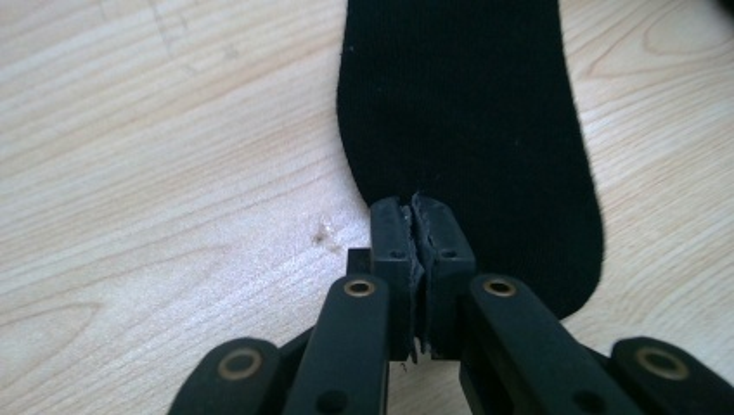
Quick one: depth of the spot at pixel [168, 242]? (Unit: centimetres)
Roughly 12.4 centimetres from the viewpoint.

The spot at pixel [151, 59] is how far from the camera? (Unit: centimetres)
15.1 centimetres or so.

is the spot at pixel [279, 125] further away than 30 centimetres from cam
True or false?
false

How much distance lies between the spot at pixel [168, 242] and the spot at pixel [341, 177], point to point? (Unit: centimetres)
Just about 6.1 centimetres.

